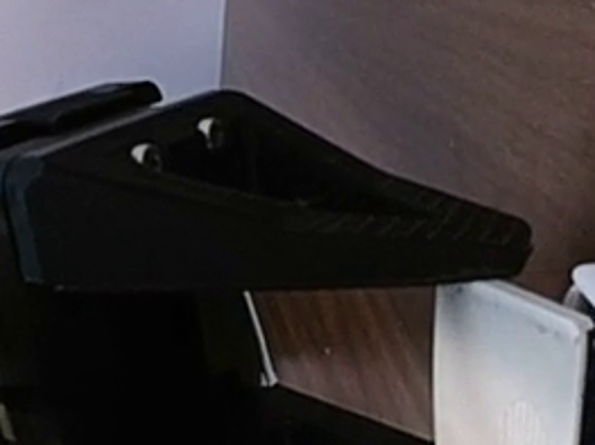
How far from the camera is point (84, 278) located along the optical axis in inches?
4.52

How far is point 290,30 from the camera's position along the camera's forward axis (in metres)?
0.36

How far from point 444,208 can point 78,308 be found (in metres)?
0.07

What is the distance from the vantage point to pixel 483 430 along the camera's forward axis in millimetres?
116

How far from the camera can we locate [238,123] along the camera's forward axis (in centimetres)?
14.4

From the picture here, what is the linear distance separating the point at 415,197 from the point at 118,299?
6.0 centimetres

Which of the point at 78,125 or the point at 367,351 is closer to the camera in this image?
the point at 78,125

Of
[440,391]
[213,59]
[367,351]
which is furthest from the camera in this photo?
[213,59]

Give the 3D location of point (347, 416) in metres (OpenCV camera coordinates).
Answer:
(0.011, 0.044, 0.172)

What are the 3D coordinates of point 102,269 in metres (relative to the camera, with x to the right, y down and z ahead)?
(-0.030, 0.007, 0.114)

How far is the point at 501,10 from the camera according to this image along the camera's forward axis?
159 mm

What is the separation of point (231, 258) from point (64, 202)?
2.7cm

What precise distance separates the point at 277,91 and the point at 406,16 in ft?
0.61

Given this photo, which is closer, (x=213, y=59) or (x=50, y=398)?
(x=50, y=398)

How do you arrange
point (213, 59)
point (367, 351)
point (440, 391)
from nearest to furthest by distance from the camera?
1. point (440, 391)
2. point (367, 351)
3. point (213, 59)

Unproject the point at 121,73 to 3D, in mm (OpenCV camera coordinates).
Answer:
(-150, -126, 632)

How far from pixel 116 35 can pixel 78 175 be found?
54.2 centimetres

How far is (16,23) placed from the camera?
603 millimetres

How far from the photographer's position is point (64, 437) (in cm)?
13.0

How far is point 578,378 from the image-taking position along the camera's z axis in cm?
9.5

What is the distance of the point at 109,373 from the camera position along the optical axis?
143mm

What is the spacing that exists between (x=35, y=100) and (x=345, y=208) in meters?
0.56

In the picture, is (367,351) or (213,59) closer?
(367,351)
